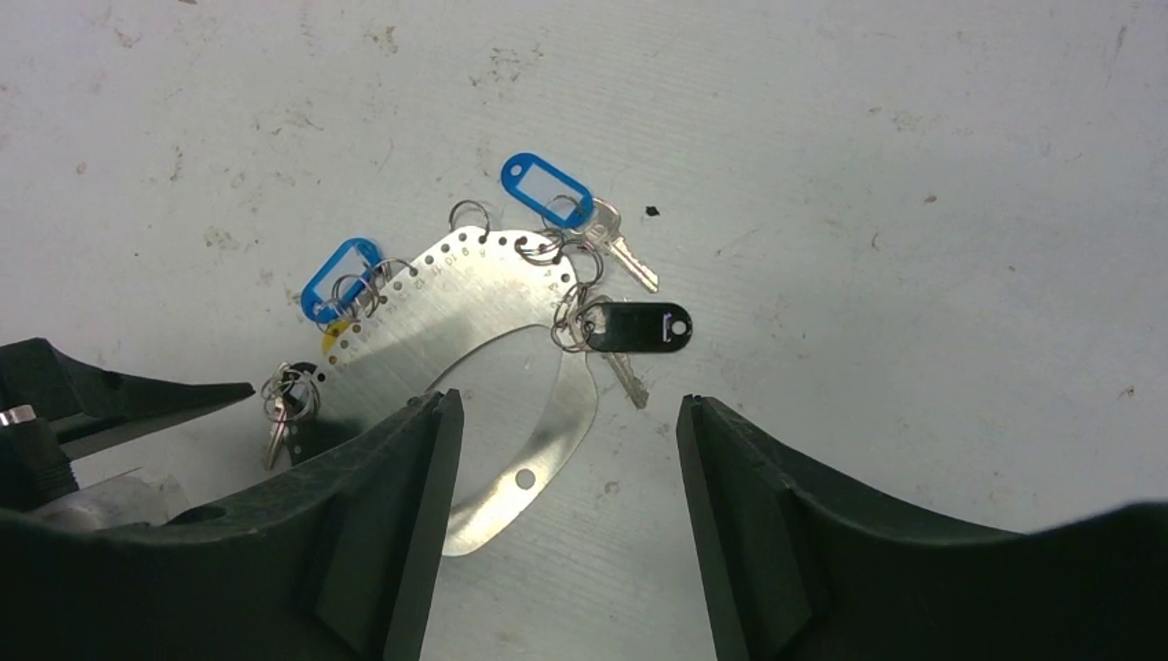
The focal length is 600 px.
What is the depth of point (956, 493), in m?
0.240
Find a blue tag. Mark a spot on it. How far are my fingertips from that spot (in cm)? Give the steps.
Where the fingertips would meet: at (567, 403), depth ≈ 14.9 cm
Blue tag: at (537, 185), depth ≈ 28.3 cm
Ahead = object depth − fingertip depth = 28.3 − 14.9 = 13.4 cm
Right of the fingertips ≈ -1.7 cm
Down from the fingertips ≈ -8.7 cm
Total distance = √(ahead² + right² + down²) = √(13.4² + (-1.7)² + (-8.7)²) = 16.1 cm
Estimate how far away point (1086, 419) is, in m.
0.235
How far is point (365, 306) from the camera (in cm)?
29.1
